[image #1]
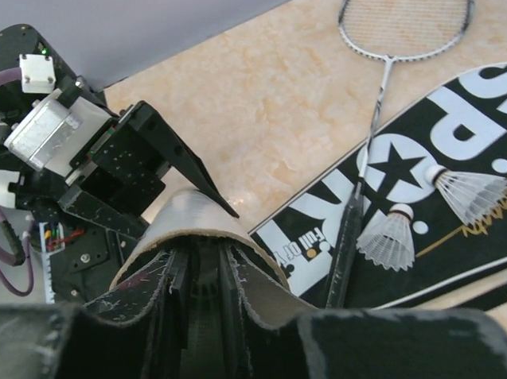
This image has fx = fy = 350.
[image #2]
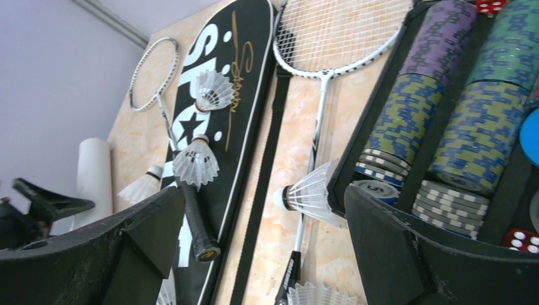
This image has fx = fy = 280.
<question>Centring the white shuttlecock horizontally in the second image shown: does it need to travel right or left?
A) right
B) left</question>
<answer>A</answer>
